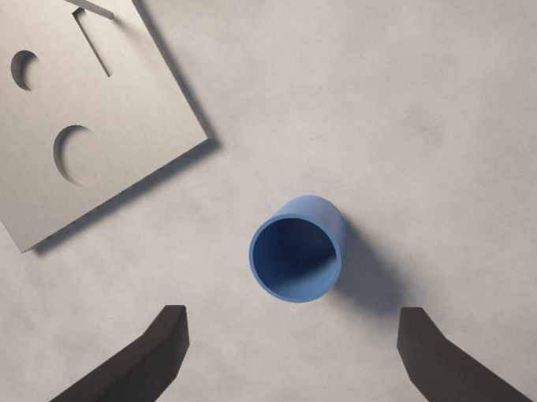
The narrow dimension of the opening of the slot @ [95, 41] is 1.0 centimetres.
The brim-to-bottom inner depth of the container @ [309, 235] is 6.0 centimetres.
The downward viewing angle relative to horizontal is 72°.
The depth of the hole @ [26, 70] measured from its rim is 0.8 centimetres.
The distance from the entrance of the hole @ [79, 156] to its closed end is 0.6 centimetres.
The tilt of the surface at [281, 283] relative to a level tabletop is 90°.
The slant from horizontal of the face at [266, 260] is 90°.
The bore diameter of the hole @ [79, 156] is 4.7 centimetres.
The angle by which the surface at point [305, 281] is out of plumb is 0°.
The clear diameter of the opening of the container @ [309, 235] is 4.8 centimetres.
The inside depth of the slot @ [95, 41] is 0.4 centimetres.
